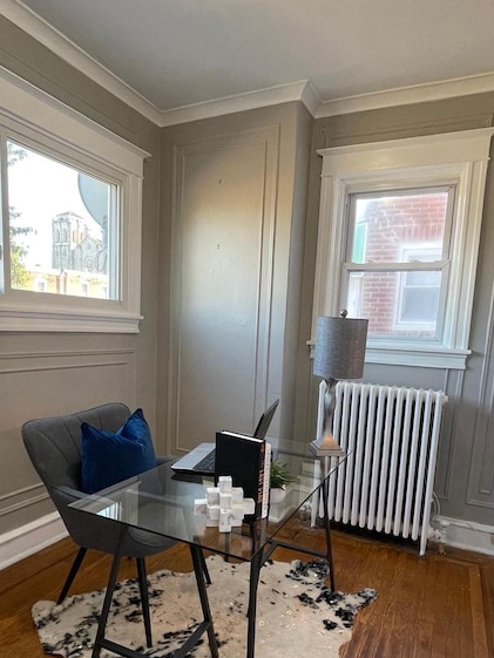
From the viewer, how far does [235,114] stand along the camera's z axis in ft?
9.88

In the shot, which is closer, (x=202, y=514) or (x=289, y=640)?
(x=202, y=514)

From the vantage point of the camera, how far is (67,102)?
259 centimetres

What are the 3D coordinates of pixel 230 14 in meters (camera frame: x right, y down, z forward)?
(-0.07, -1.40, 2.24)

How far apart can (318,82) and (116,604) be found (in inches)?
117

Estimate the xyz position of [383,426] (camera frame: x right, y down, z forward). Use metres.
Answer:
(0.81, 0.59, 2.53)

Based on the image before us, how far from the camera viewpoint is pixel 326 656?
1.56 metres

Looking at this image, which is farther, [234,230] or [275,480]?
[234,230]

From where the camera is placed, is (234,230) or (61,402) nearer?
(61,402)

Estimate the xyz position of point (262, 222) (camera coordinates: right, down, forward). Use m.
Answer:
(0.10, -0.65, 2.90)

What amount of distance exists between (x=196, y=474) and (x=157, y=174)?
2285 millimetres

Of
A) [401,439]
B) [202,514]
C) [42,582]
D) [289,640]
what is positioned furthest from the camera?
[401,439]

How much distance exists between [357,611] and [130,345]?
2116mm

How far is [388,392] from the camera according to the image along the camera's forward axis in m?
2.50

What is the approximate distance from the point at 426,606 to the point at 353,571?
403 millimetres

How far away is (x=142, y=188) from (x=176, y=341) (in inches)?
41.1

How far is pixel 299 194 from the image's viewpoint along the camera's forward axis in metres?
2.89

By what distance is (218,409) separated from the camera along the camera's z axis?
9.78ft

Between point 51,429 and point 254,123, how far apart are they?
2.21m

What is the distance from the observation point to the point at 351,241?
2.94 metres

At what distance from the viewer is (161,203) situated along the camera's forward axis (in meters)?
3.26

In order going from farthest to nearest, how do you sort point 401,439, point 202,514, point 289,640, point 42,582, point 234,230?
1. point 234,230
2. point 401,439
3. point 42,582
4. point 289,640
5. point 202,514

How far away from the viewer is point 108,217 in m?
2.96
